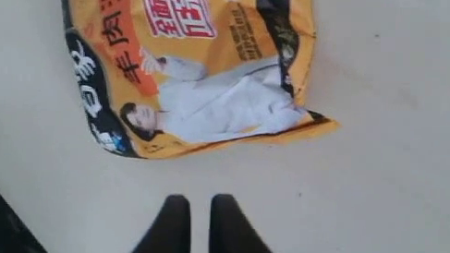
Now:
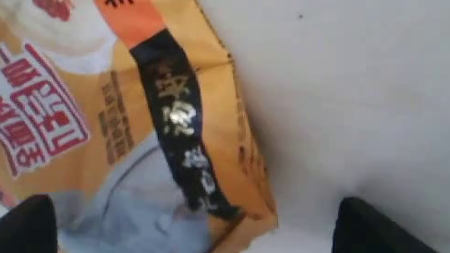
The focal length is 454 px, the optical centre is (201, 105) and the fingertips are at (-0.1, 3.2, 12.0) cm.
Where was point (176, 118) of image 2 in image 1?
[285, 54]
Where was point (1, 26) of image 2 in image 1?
out of view
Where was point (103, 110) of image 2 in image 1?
[234, 25]
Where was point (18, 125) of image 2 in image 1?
[162, 2]
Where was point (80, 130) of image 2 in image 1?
[209, 29]
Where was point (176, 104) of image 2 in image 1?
[287, 46]
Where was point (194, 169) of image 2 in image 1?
[290, 86]
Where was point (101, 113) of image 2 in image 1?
[231, 26]
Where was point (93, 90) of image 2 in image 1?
[222, 8]
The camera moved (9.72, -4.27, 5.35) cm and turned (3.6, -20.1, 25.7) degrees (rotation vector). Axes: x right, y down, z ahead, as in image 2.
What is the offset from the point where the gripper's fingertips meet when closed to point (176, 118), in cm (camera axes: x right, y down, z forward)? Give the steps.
In image 1: (285, 54)
Lens distortion: small
Corrected for the turn = (285, 54) rotated by (-3.6, 20.1, -25.7) degrees = (432, 4)
Parallax in x = 432 - 176 = 256 px
Pixels from centre = 432 - 201 = 231 px
Depth = (focal length * move right - pixels from centre * move ahead) / parallax = (454 * 9.72 - 231 * 5.35) / 256 = (4412.88 - 1235.85) / 256 = 3177.03 / 256 = 12.4 cm
Right of the camera = (x - centre x) * depth / focal length = (176 - 201) * 12.4 / 454 = -0.7 cm
Down from the camera = (y - centre y) * depth / focal length = (118 - 105) * 12.4 / 454 = 0.4 cm
Offset = (right, down, depth) - fingertips = (-0.7, 0.4, 12.4) - (-0.1, 3.2, 12.0) = (-0.6, -2.8, 0.4) cm
Between the fingers? no
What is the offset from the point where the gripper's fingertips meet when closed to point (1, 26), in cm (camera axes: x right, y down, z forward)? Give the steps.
In image 1: out of view, so can't triangulate
Depth: about 14.6 cm
Right of the camera = (x - centre x) * depth / focal length = (1 - 201) * 14.6 / 454 = -6.4 cm
Down from the camera = (y - centre y) * depth / focal length = (26 - 105) * 14.6 / 454 = -2.5 cm
Offset = (right, down, depth) - fingertips = (-6.4, -2.5, 14.6) - (-0.1, 3.2, 12.0) = (-6.3, -5.7, 2.6) cm
Between the fingers? no
